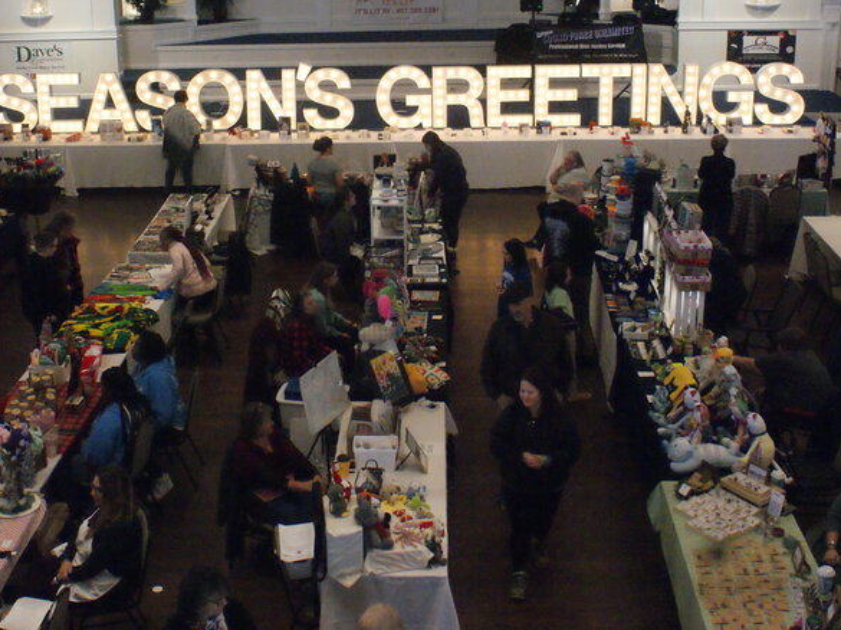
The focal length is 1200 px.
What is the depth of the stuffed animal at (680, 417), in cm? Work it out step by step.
Endpoints: (693, 387), (693, 440)
Actual size ≈ 27.2 cm
Size in pixels = 440 - 387 = 53 px
Depth = focal length · actual size / size in pixels = 1200 · 27.2 / 53 = 615.8 cm
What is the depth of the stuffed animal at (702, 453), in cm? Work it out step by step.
Endpoints: (667, 456), (737, 451)
Actual size ≈ 35.1 cm
Size in pixels = √((737 - 667)² + (456 - 451)²) = 70 px
Depth = focal length · actual size / size in pixels = 1200 · 35.1 / 70 = 601.7 cm
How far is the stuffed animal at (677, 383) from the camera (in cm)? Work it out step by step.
Endpoints: (666, 394), (692, 371)
Actual size ≈ 19.1 cm
Size in pixels = √((692 - 666)² + (394 - 371)²) = 35 px
Depth = focal length · actual size / size in pixels = 1200 · 19.1 / 35 = 654.9 cm
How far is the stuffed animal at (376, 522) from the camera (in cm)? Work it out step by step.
Endpoints: (370, 495), (376, 549)
Actual size ≈ 23.8 cm
Size in pixels = √((376 - 370)² + (549 - 495)²) = 54 px
Depth = focal length · actual size / size in pixels = 1200 · 23.8 / 54 = 528.9 cm
